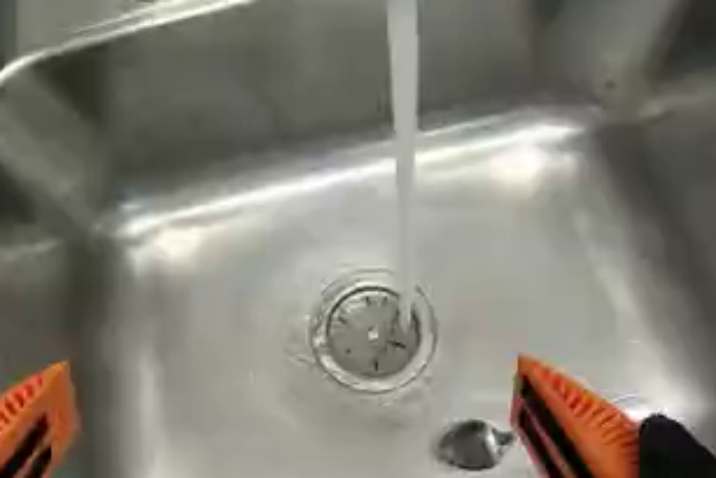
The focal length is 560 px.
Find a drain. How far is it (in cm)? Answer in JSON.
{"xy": [367, 348], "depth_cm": 50.9}
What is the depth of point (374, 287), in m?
0.525
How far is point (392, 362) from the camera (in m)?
0.501
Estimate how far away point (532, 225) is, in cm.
51.1
